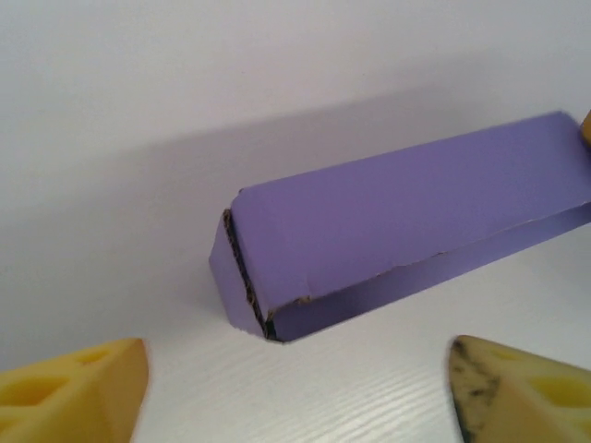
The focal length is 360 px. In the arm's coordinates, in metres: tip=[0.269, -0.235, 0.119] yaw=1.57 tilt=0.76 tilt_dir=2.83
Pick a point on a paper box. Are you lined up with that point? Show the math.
Paper box: at (407, 221)
Going straight down, the gripper lands at: (242, 334)
Offset right in the image: about 0.040 m
Offset up in the image: about 0.041 m
Image right, in the arm's axes = (cos(yaw), sin(yaw)) = (cos(1.57), sin(1.57)) = (0.001, 1.000)
Image up, in the arm's axes = (-sin(yaw), cos(yaw)) = (-1.000, 0.001)
Move = offset right * image right + offset up * image up = 0.040 * (0.001, 1.000) + 0.041 * (-1.000, 0.001) = (-0.041, 0.040) m
Target = tip + move = (0.269, -0.235) + (-0.041, 0.040) = (0.228, -0.195) m
Distance to move = sqrt((-0.041)^2 + 0.040^2) = 0.057 m
Lined up (within 0.02 m)? 0.057 >= 0.02, so no
